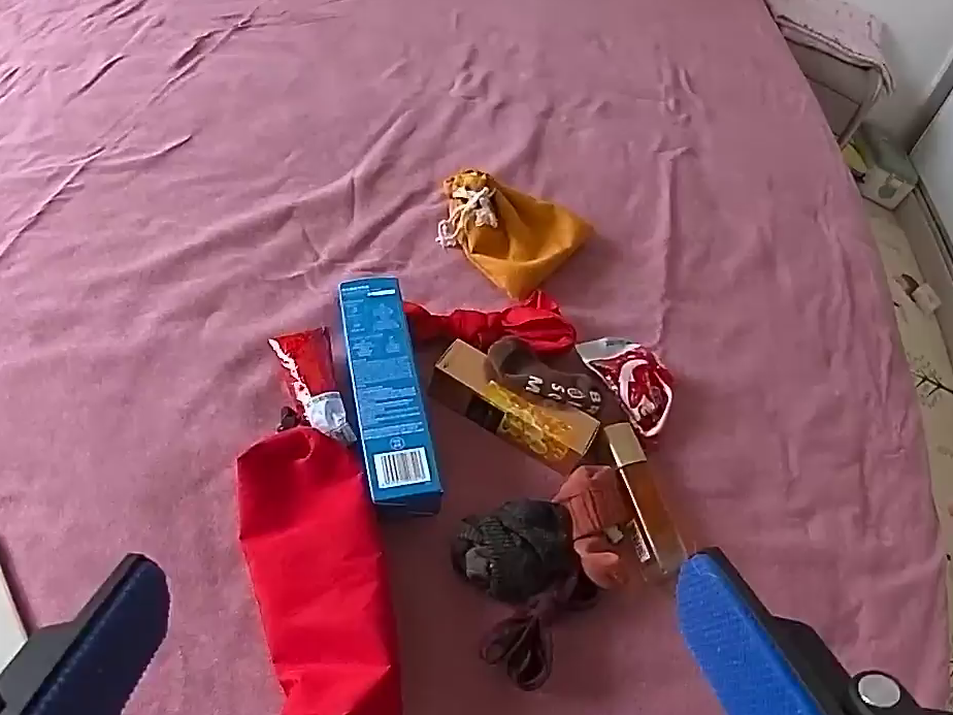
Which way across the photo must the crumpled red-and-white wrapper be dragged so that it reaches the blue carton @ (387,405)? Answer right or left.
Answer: Left
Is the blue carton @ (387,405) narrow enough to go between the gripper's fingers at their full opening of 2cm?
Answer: No
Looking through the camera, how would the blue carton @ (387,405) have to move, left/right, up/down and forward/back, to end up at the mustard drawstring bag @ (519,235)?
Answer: Right by 11.3cm / up by 15.2cm / forward by 14.6cm
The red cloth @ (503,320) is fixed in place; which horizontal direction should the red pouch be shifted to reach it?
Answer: Right
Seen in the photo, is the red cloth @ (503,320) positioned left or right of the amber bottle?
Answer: Left
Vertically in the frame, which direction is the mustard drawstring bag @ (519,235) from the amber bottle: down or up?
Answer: Up
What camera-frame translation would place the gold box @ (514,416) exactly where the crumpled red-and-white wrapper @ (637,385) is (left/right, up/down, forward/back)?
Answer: Right by 10.6cm / up by 2.2cm / forward by 3.4cm
